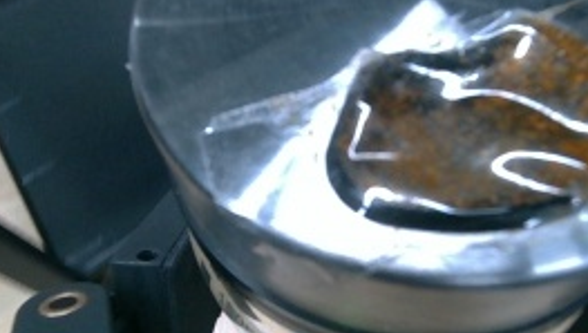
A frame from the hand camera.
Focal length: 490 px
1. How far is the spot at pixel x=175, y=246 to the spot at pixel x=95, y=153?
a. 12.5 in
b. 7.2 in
b
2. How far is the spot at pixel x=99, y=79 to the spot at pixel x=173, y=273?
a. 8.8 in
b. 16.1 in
a
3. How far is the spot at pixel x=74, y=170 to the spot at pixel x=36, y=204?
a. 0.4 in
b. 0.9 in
b
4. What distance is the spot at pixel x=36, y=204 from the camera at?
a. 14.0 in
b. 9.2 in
b
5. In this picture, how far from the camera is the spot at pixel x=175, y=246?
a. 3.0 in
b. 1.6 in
a
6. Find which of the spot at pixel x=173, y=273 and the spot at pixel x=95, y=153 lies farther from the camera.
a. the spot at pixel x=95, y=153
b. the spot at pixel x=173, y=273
a
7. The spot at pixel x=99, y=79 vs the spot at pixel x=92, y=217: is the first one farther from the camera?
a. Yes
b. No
a
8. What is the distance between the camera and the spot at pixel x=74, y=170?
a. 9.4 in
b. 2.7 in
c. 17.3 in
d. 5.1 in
a
